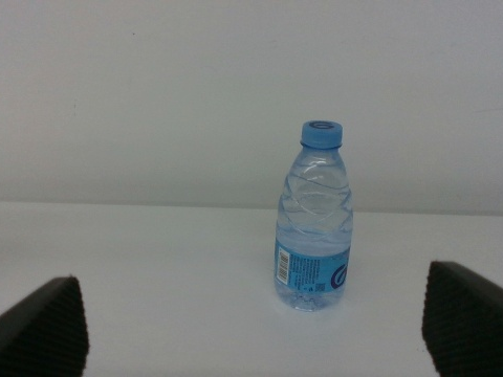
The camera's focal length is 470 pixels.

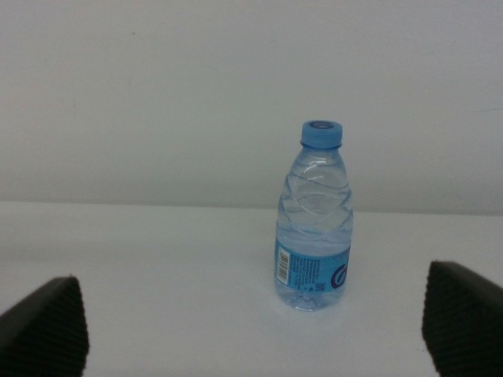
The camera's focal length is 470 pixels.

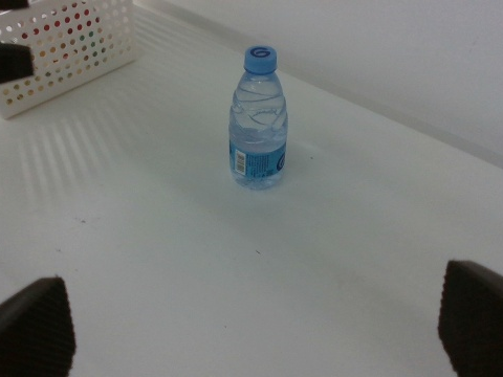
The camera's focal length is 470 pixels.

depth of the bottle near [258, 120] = 0.506 m
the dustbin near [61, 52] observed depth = 0.660 m
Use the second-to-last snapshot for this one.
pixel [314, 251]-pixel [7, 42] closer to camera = pixel [314, 251]
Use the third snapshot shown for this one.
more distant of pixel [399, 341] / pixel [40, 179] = pixel [40, 179]
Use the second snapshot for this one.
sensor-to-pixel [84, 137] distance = 0.629 m
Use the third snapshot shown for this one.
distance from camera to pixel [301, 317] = 0.455 m
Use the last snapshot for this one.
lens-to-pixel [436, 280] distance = 0.495 m
